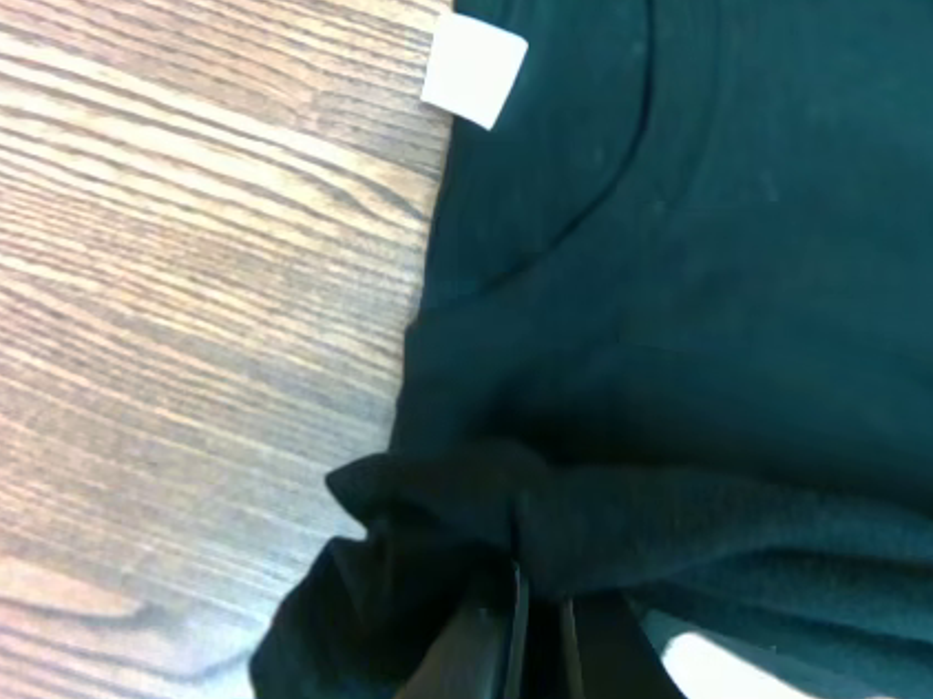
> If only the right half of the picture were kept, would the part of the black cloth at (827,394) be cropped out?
no
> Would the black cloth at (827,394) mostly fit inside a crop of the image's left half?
no
